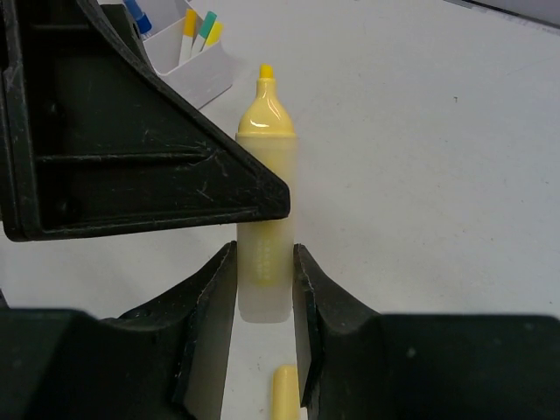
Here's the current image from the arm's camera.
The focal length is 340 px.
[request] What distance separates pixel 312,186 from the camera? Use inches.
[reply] 15.0 inches.
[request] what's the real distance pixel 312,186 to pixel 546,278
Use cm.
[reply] approx 23.1 centimetres
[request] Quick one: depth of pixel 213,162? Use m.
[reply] Estimated at 0.117 metres.
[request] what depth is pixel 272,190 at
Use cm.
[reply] Looks like 12.1 centimetres.
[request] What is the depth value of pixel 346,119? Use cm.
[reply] I'd say 42.2 centimetres.
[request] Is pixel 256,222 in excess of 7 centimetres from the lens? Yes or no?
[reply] Yes
